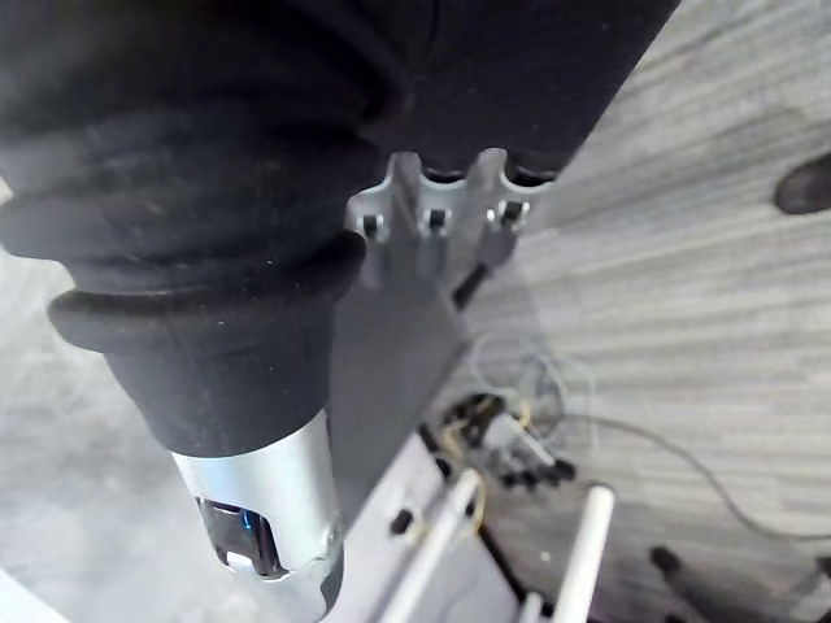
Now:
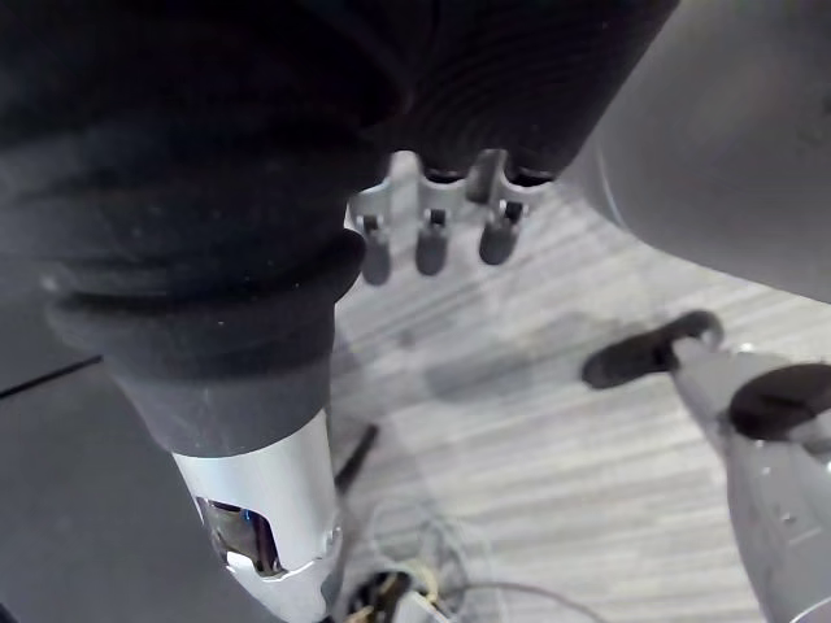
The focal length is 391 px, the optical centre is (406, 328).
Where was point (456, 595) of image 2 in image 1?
[549, 423]
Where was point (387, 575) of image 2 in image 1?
[484, 397]
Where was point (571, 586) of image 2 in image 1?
[678, 430]
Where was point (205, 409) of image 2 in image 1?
on the gripper
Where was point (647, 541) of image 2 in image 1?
[785, 397]
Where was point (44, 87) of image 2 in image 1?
on the gripper
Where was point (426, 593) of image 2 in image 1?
[519, 418]
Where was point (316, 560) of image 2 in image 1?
on the gripper
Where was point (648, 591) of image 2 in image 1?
[767, 446]
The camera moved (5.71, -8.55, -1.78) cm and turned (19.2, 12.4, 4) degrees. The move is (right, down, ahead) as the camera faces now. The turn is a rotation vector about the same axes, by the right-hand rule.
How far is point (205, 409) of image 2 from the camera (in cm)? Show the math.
Match in image 1: it moves with the camera, so can't triangulate
Estimated depth: about 6.2 cm
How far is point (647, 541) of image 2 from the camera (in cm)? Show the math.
Match in image 1: (785, 397)
Lens distortion: small
Without the rotation = (785, 397) rotated by (-19.2, -12.4, -4) degrees = (682, 498)
Shift in y = 498 - 541 = -43 px
Pixels from centre = 498 - 328 = 170 px
Depth = (focal length * move down - pixels from centre * move ahead) / shift = (391 * (-8.55) - 170 * (-1.78)) / (-43) = (-3343.05 - (-302.6)) / (-43) = -3040.45 / (-43) = 70.7 cm
